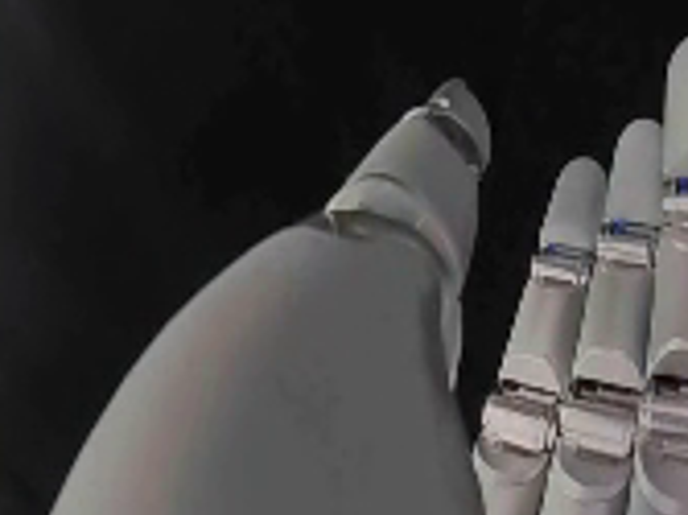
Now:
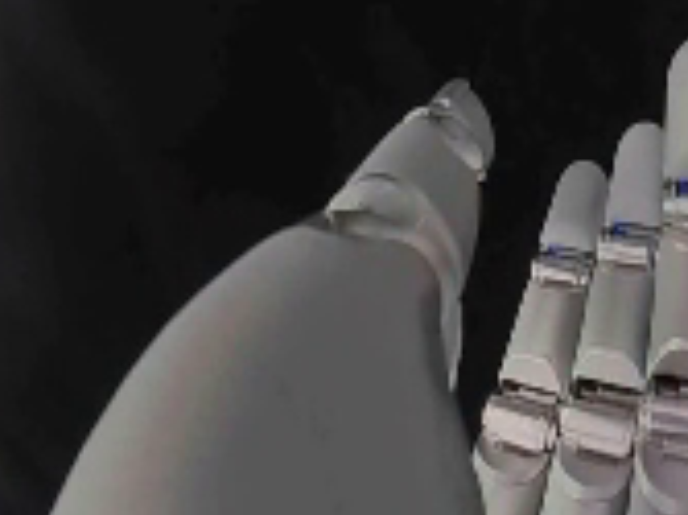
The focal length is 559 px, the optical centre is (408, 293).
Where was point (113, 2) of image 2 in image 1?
[131, 50]
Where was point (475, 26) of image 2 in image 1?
[495, 86]
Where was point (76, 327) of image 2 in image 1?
[90, 377]
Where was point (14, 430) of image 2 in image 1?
[26, 476]
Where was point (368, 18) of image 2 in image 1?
[387, 76]
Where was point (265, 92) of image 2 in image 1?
[283, 149]
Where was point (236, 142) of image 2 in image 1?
[253, 198]
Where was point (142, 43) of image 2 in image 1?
[159, 93]
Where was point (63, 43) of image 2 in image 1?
[81, 89]
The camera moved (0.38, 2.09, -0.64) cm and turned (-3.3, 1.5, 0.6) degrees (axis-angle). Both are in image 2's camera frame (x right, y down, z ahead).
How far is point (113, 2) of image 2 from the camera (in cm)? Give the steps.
Same point in image 1: (131, 50)
Lens distortion: too large to triangulate
Depth by eye ≈ 79.7 cm
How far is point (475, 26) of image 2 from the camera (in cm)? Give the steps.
Same point in image 1: (495, 86)
Lens distortion: too large to triangulate
Depth by eye ≈ 61.8 cm
